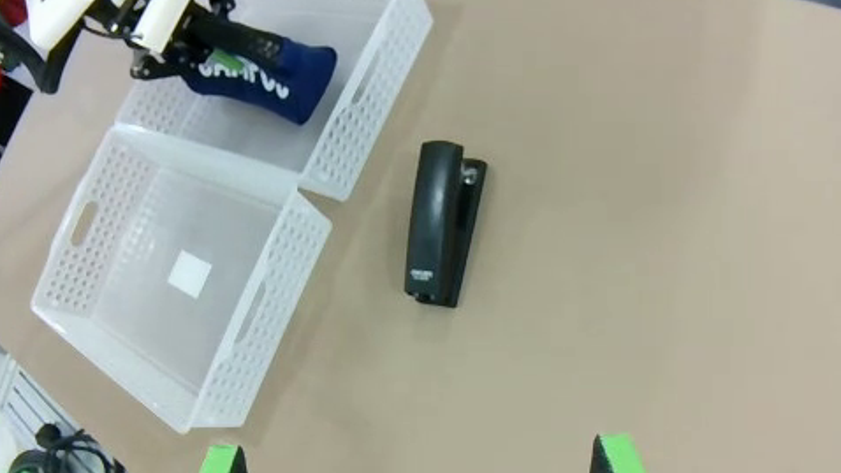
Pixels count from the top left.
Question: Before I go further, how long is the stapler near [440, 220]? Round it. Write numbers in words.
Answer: five inches

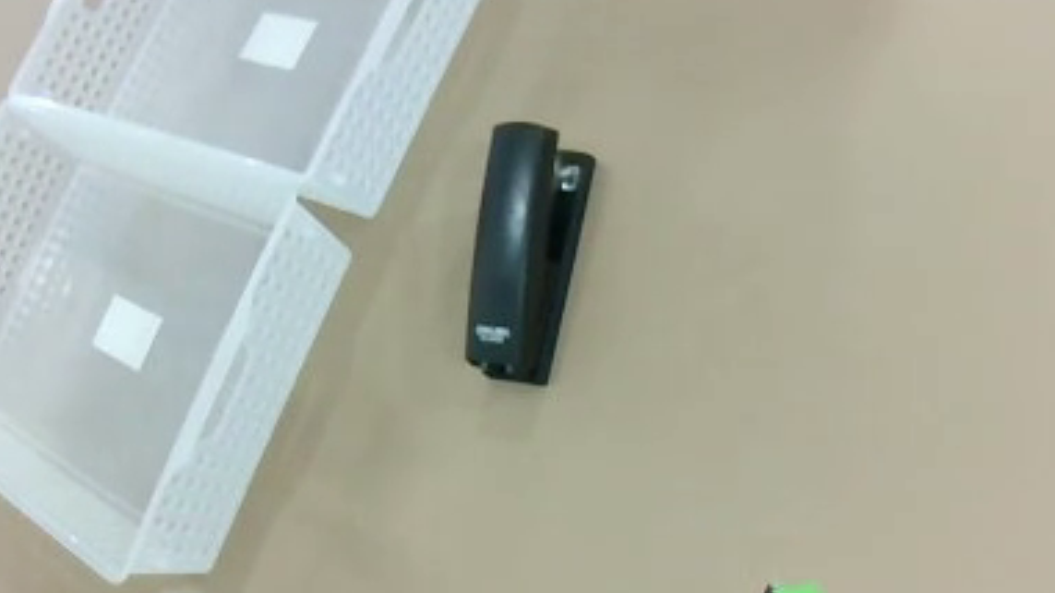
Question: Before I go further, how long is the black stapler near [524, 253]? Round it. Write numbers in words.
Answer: five inches

